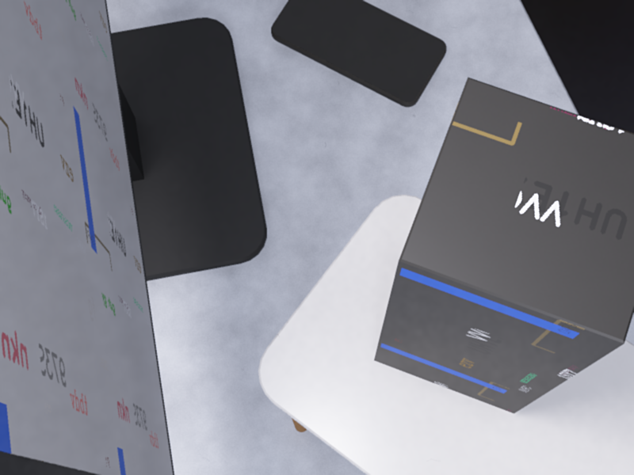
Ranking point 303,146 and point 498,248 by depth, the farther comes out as point 303,146.
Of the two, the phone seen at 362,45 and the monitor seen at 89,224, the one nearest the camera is the monitor.
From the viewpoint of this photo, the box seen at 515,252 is 334 millimetres away.
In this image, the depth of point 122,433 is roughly 463 millimetres.
